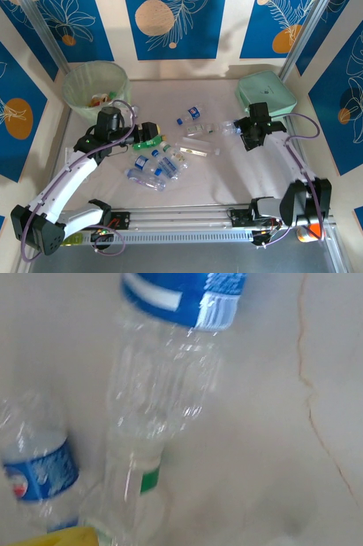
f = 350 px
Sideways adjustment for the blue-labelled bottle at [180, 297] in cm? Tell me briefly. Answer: Looks like 2.6 centimetres left.
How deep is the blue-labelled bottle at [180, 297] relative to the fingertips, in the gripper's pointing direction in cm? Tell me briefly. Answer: Around 10.2 centimetres forward.
